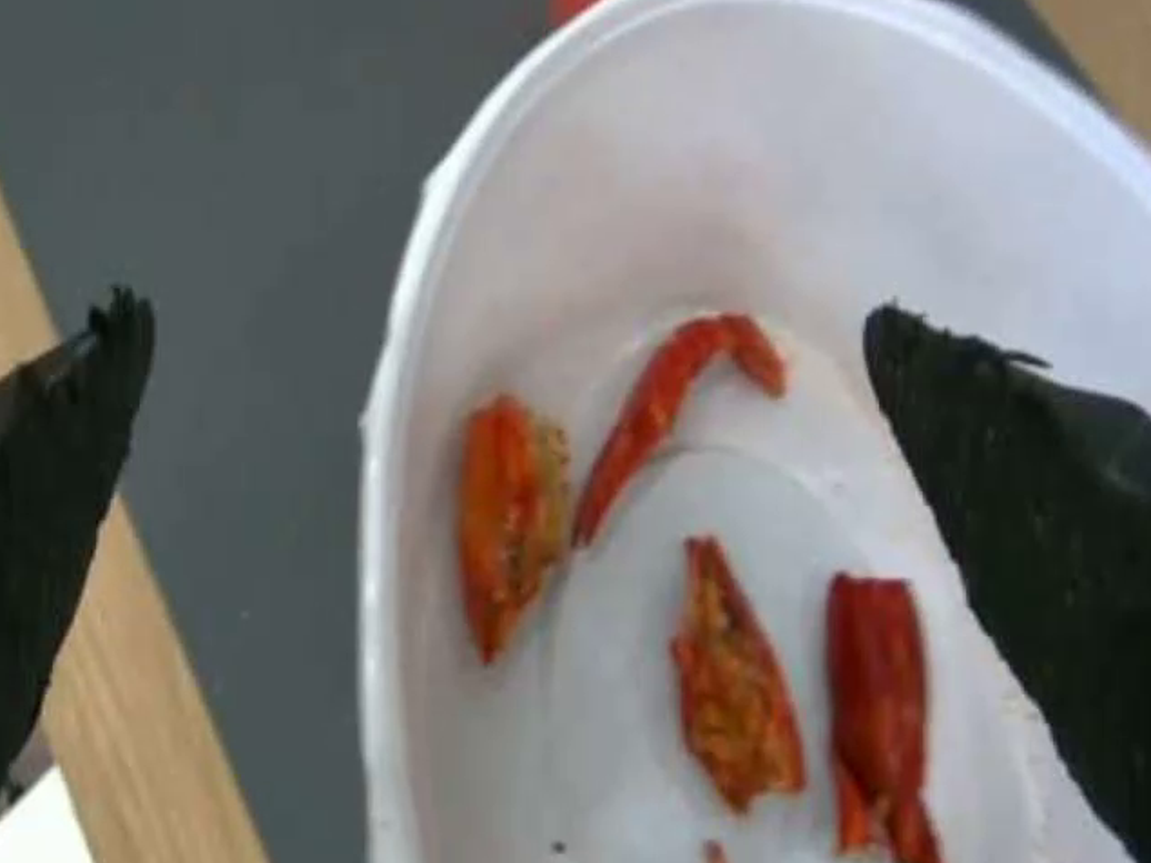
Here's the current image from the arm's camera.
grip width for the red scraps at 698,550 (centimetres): 2.7
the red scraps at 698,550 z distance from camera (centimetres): 26.0
